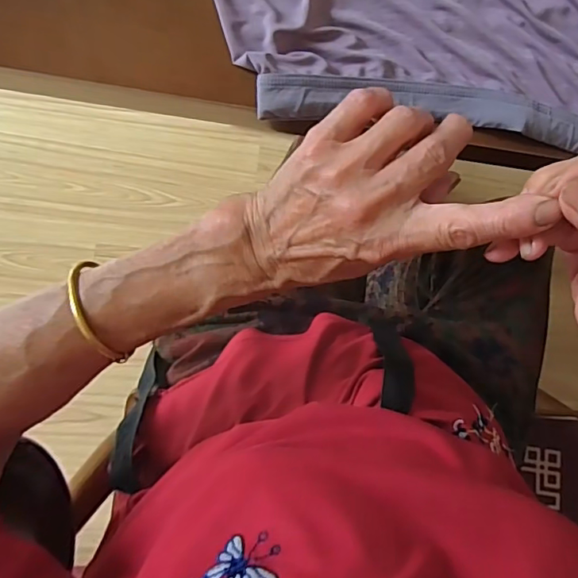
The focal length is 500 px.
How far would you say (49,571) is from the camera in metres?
0.283

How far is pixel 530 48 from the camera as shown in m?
0.292

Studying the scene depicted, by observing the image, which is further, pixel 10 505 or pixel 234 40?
pixel 10 505

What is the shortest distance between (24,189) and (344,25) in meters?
0.882

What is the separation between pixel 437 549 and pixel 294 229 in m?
0.167

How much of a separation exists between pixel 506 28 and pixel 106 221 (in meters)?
0.873

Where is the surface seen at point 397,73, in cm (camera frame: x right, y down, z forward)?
(7.1, -13.9, 29.9)

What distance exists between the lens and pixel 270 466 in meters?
0.277

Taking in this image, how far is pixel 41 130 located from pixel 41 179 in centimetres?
9.1

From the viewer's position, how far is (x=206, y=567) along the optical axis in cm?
24.1

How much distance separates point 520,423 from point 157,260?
15.97 inches

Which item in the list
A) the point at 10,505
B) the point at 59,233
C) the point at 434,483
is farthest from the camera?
the point at 59,233

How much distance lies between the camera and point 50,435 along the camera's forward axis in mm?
1021

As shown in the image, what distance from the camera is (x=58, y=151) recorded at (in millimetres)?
1022

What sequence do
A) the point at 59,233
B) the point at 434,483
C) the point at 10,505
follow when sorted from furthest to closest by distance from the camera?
the point at 59,233 → the point at 10,505 → the point at 434,483

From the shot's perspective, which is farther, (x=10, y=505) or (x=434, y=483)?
(x=10, y=505)

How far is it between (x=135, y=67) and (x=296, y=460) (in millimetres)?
243

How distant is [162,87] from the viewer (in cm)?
31.5

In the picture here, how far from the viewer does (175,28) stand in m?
0.308

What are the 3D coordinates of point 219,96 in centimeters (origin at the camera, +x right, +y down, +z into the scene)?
(-3.9, -12.1, 31.2)

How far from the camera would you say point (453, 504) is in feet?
0.884

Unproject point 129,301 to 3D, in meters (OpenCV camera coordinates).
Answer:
(-0.077, 0.002, 0.289)
